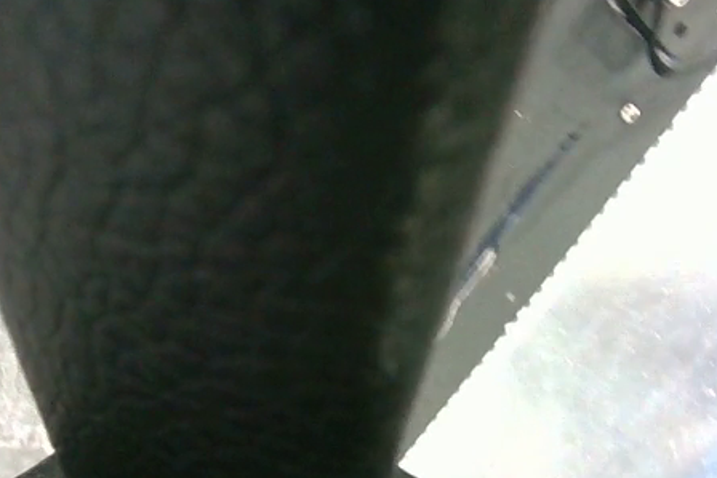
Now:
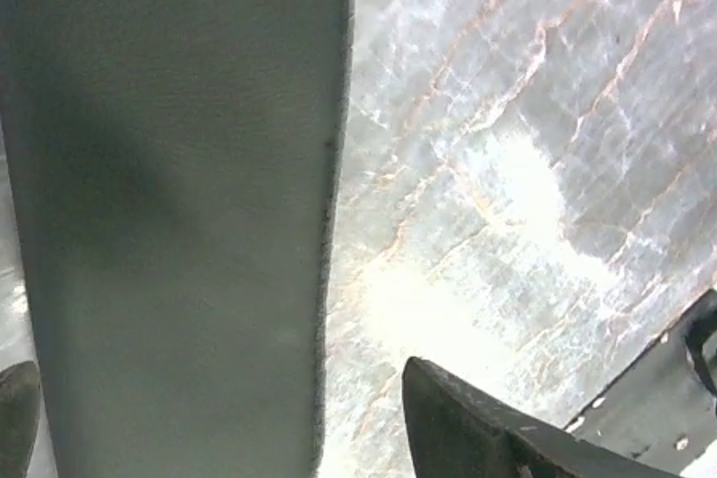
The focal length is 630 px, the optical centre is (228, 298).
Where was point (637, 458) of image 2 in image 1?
[578, 140]
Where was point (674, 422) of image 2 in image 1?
[617, 91]
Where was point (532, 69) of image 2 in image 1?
out of view
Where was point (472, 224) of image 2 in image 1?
out of view
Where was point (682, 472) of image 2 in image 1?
[647, 155]
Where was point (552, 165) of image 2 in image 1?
out of view
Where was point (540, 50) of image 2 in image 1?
out of view
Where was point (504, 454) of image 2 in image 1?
on the gripper
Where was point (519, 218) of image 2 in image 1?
out of view
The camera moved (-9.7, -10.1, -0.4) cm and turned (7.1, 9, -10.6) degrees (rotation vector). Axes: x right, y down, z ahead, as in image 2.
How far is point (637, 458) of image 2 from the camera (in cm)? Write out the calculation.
In image 1: (578, 140)
Lens distortion: small
Without the rotation = (578, 140) rotated by (-7.1, -9, 10.6) degrees = (468, 281)
Shift in y = 281 − 458 = -177 px
Pixels from centre = 281 − 298 = -17 px
Depth = (focal length × move down − pixels from centre × move ahead) / shift = (630 × (-10.1) − (-17) × (-0.4)) / (-177) = (-6363 − 6.8) / (-177) = -6369.8 / (-177) = 36.0 cm
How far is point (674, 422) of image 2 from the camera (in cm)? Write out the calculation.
In image 1: (617, 91)
Lens distortion: small
Without the rotation = (617, 91) rotated by (-7.1, -9, 10.6) degrees = (505, 245)
Shift in y = 245 − 422 = -177 px
Pixels from centre = 245 − 298 = -53 px
Depth = (focal length × move down − pixels from centre × move ahead) / shift = (630 × (-10.1) − (-53) × (-0.4)) / (-177) = (-6363 − 21.2) / (-177) = -6384.2 / (-177) = 36.1 cm
